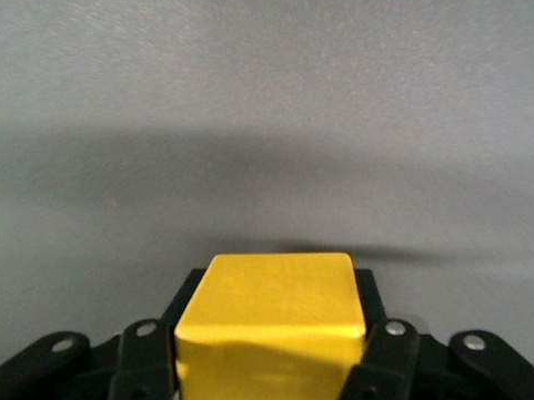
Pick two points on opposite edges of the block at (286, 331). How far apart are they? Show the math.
Physical size ≈ 4.8 cm
Edges: (174, 331), (365, 331)
Size in the image = 365 − 174 = 191 px
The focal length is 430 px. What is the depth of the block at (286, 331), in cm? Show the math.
Depth = focal length × physical size / size in the image = 430 × 4.8 / 191 = 10.8 cm
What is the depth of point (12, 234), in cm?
18.8
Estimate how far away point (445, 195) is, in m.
0.182
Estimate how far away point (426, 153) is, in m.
0.180
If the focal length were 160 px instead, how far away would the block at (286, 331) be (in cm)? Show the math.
Depth = focal length × physical size / size in the image = 160 × 4.8 / 191 = 4.0 cm
